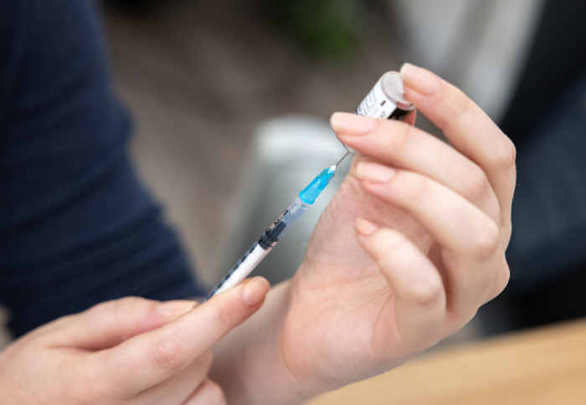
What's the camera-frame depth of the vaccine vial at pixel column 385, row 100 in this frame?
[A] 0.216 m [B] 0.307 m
B
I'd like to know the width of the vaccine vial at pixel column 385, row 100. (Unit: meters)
0.016 m.
